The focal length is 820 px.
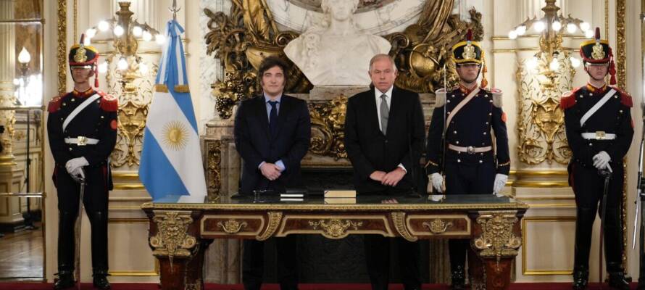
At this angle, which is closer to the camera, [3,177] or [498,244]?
[498,244]

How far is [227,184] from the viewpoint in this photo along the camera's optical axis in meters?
6.23

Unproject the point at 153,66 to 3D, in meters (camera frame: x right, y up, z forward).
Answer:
(-1.29, 0.60, 6.25)

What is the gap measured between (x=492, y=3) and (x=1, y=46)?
3.81 meters

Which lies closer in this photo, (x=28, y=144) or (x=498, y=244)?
(x=498, y=244)

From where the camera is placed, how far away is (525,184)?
616cm

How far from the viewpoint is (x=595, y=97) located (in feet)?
18.2

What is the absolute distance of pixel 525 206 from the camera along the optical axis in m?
4.11

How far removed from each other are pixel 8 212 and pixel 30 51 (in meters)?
1.26

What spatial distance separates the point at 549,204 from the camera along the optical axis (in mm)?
6145

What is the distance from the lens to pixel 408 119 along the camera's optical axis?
4.86 m

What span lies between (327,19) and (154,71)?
1391mm

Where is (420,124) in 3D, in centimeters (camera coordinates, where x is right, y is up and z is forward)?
(58, 12, 487)

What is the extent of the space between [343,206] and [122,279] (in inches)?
108

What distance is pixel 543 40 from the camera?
19.7 feet

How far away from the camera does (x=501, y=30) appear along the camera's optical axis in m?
6.32

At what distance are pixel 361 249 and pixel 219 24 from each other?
209 cm

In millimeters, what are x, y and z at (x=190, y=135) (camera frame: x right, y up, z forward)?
(-957, 71, 5949)

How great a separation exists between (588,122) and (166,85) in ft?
9.72

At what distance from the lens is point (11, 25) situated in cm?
634

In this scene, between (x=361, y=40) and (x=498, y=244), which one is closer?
(x=498, y=244)
